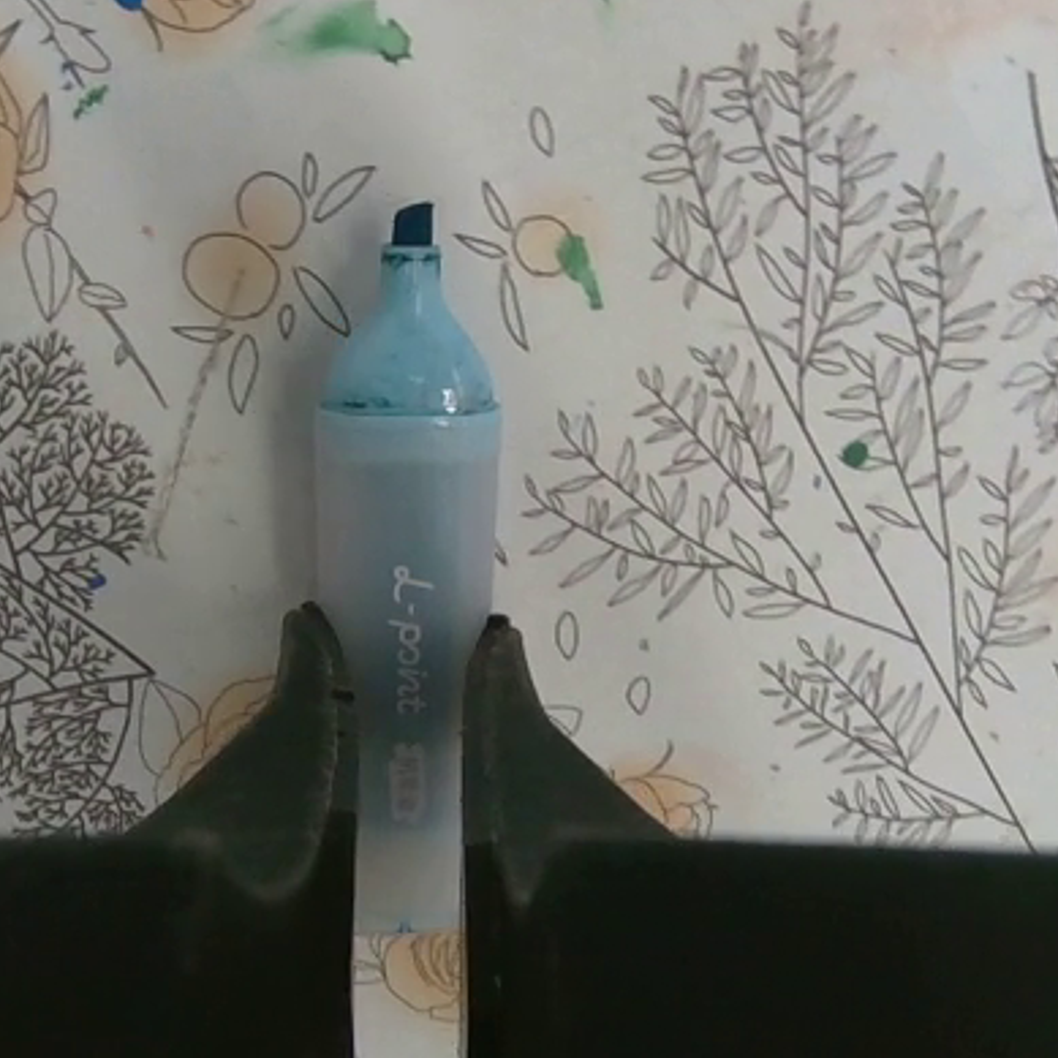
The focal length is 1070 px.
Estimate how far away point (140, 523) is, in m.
0.15
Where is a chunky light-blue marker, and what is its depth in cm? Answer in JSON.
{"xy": [403, 499], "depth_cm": 13.2}
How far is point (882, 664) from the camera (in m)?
0.17
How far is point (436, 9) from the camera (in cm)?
13.4
